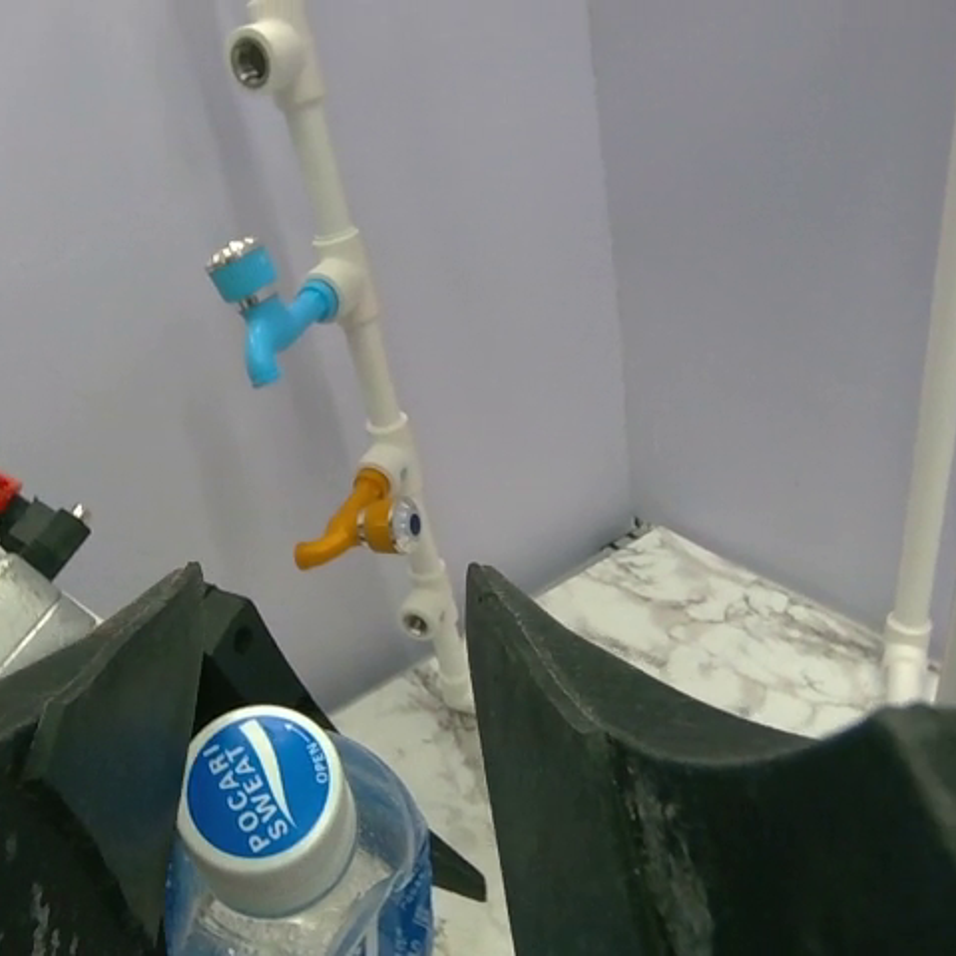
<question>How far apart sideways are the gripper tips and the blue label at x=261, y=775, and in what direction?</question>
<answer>Looks like 11 millimetres left.</answer>
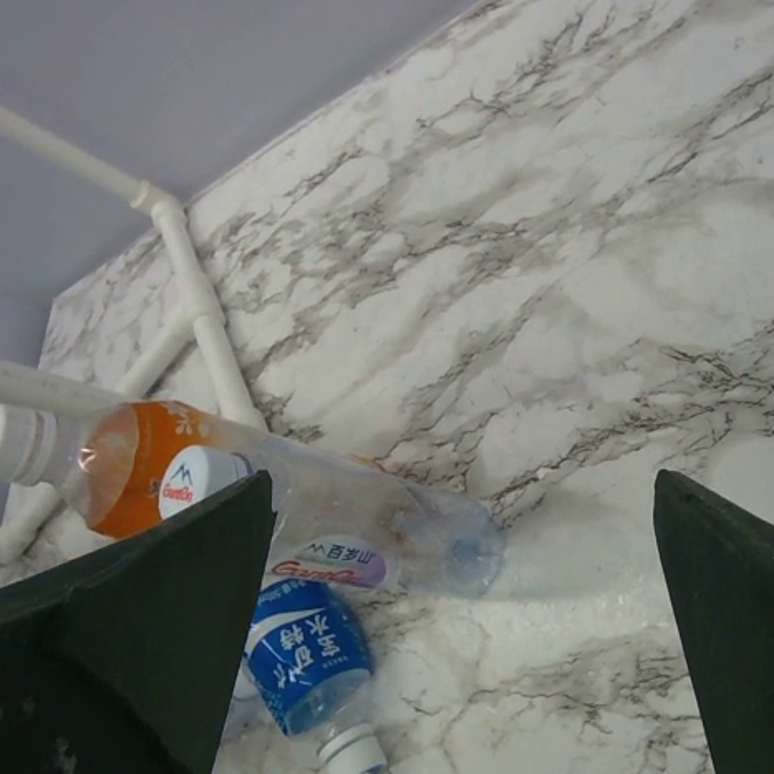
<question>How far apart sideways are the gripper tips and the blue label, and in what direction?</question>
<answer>Looks like 96 millimetres left.</answer>
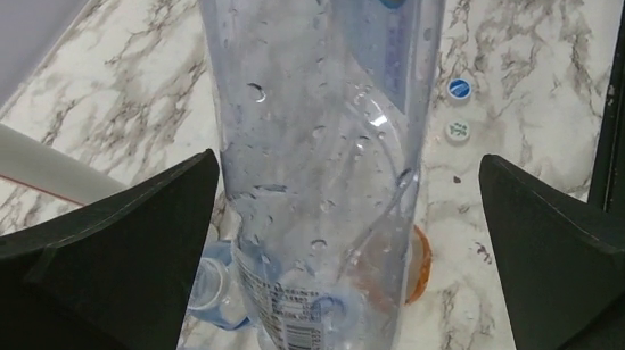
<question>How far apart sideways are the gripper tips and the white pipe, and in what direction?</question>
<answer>Looks like 176 millimetres left.</answer>
